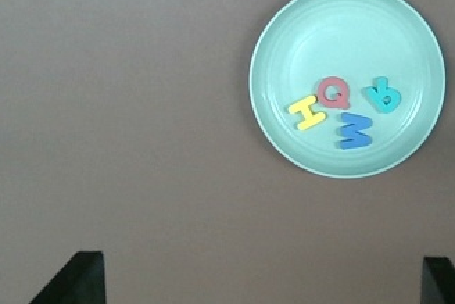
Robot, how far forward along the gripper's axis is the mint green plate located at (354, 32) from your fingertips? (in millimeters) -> Along the gripper's pointing direction, the mint green plate located at (354, 32) lies ahead of the fingertips by 409 mm.
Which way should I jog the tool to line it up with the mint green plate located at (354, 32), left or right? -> In the photo, the mint green plate located at (354, 32) is found to the right of the gripper.
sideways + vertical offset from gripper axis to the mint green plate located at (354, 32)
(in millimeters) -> The alignment correction needed for the mint green plate located at (354, 32) in the end effector's frame is 68 mm right and 76 mm up.
